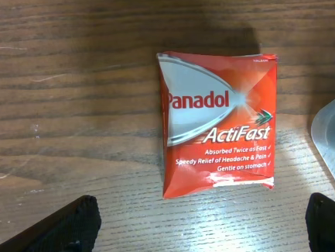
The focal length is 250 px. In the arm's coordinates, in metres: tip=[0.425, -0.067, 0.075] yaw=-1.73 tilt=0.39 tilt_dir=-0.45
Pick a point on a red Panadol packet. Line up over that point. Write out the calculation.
Red Panadol packet: at (218, 121)
Where the gripper would land: (184, 171)
Error right in the image: about 0.019 m
Error up in the image: about 0.028 m
Image right, in the arm's axes = (cos(yaw), sin(yaw)) = (cos(-1.73), sin(-1.73)) = (-0.159, -0.987)
Image up, in the arm's axes = (-sin(yaw), cos(yaw)) = (0.987, -0.159)
Move = error right * image right + error up * image up = 0.019 * (-0.159, -0.987) + 0.028 * (0.987, -0.159) = (0.025, -0.023) m
New position = tip + move = (0.425, -0.067) + (0.025, -0.023) = (0.450, -0.090) m
Distance to move = sqrt(0.025^2 + (-0.023)^2) = 0.034 m
Already lined up (within 0.02 m)? 0.034 >= 0.02, so no
